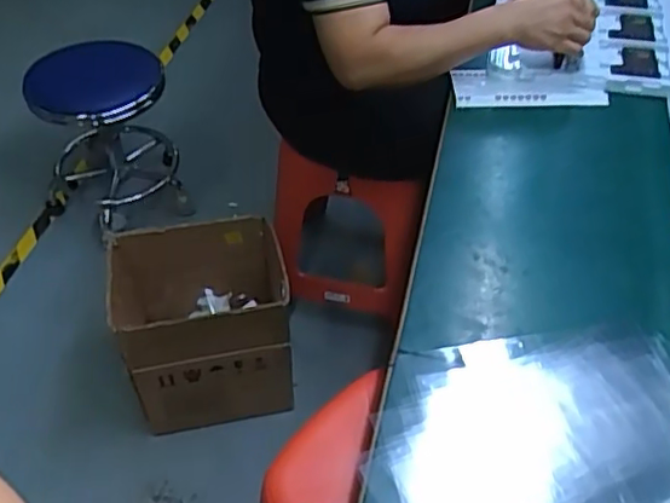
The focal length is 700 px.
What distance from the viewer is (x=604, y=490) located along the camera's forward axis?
0.59 m

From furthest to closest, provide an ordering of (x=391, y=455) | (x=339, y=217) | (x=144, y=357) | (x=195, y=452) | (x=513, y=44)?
(x=339, y=217)
(x=195, y=452)
(x=144, y=357)
(x=513, y=44)
(x=391, y=455)

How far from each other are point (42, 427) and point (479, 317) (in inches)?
39.64

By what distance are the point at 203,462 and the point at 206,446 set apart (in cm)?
3.6

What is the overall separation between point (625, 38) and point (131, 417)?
3.588ft

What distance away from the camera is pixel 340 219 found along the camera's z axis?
5.402ft

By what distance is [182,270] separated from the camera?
1.35 m

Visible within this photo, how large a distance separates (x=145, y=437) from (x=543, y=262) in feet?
2.97

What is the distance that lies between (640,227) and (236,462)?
0.88 meters

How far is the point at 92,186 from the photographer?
69.43 inches

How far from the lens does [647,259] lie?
750 mm

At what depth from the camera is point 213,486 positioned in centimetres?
131.2

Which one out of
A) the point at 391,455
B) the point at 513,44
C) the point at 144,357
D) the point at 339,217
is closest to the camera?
the point at 391,455

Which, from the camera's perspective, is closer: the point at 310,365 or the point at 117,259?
the point at 117,259

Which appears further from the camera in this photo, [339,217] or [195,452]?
[339,217]

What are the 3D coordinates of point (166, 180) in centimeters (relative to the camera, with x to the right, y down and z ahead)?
(-41.6, -17.5, 172.6)

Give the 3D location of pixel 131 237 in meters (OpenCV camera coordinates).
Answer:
(-0.371, -0.025, 1.275)

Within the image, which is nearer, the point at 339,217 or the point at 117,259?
the point at 117,259

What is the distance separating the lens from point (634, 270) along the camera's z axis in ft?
2.44

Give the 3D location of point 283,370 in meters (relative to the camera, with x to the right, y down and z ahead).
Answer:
(-0.096, 0.222, 1.305)

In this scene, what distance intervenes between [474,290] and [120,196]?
119.9cm

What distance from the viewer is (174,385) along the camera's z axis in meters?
1.27

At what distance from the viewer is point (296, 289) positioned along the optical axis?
4.799 ft
